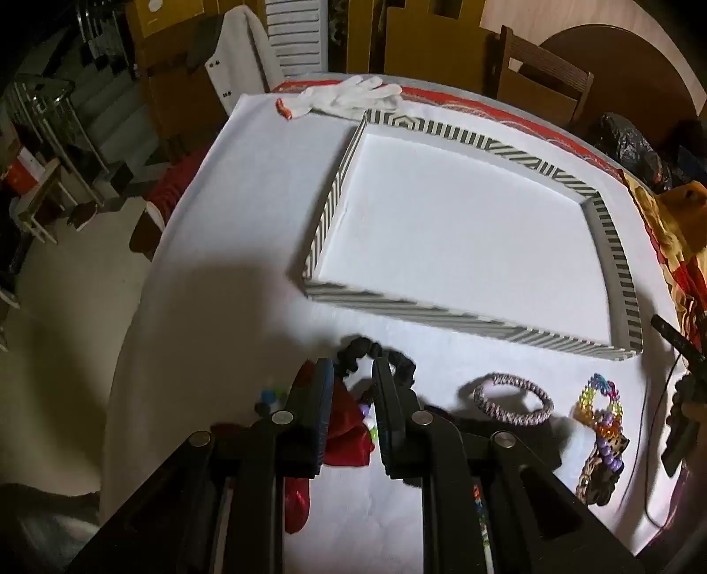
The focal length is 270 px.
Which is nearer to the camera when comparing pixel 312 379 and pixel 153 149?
pixel 312 379

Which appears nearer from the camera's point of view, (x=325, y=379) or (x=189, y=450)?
(x=189, y=450)

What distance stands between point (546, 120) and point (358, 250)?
3.170 ft

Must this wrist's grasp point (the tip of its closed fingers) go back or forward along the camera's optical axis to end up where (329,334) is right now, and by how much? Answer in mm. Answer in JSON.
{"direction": "forward", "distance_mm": 59}

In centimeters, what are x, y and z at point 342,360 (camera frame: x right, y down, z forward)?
(-0.8, 4.2, 17.6)

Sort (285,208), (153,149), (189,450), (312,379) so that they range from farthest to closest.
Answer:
1. (153,149)
2. (285,208)
3. (312,379)
4. (189,450)

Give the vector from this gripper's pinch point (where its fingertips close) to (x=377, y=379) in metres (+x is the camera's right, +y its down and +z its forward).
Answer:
(0.009, -0.002, -0.027)

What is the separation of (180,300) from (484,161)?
35.8 centimetres

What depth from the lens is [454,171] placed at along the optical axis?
0.263m

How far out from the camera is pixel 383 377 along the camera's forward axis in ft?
0.340

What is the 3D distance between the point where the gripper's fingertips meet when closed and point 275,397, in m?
0.069

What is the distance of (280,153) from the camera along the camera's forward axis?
27.1cm

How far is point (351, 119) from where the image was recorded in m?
0.304

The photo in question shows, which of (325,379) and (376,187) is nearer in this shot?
(325,379)

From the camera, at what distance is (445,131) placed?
257mm

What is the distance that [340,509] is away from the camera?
0.458 feet

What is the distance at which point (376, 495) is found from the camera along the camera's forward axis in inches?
5.69

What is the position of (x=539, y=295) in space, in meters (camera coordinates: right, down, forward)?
(0.171, -0.001, 0.208)

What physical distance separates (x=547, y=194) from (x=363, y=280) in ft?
0.903

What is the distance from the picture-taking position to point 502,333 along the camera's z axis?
173 millimetres

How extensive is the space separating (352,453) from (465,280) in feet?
0.515

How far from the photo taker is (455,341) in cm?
19.0

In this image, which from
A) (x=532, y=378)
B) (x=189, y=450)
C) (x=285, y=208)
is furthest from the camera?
(x=285, y=208)

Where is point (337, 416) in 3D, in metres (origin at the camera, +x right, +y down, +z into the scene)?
(-0.009, 0.066, 0.140)

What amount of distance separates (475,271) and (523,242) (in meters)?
0.076

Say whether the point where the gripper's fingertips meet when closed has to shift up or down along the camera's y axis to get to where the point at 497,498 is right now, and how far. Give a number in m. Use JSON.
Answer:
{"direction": "down", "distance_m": 0.019}

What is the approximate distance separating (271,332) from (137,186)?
1.987 metres
